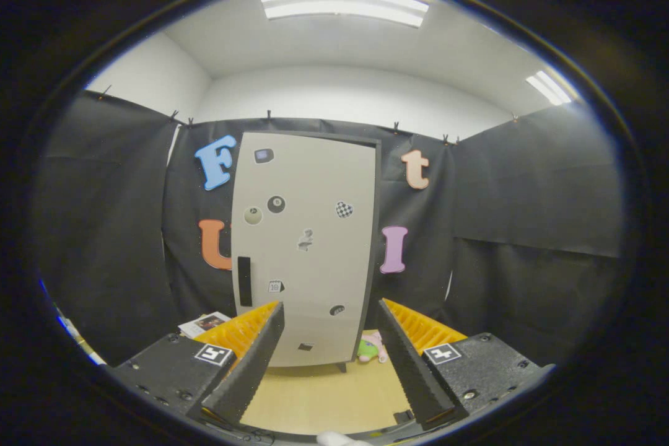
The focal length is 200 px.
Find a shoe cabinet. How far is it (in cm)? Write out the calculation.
Pixel: (365, 247)
Opposite edges: (231, 246), (371, 253)
Size in the image = √((371 - 231)² + (253 - 246)²) = 140 px
Actual size ≈ 37.4 cm
Depth = focal length · actual size / size in the image = 200 · 37.4 / 140 = 53.4 cm
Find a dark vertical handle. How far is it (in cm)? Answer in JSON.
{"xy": [244, 280], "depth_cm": 48.3}
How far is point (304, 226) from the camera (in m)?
0.511
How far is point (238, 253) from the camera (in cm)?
49.2
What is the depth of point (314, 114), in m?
1.101
